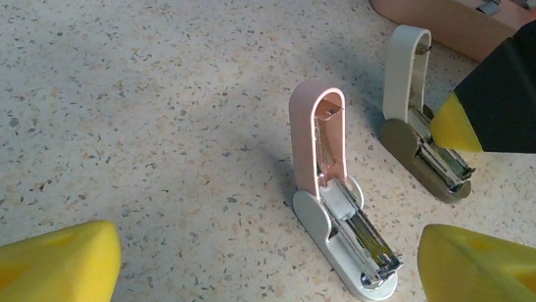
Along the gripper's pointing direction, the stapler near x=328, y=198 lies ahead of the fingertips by 0.082 meters.
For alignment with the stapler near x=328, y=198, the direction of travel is right.
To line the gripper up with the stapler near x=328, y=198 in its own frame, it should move 0.030 meters to the right and 0.056 meters down.
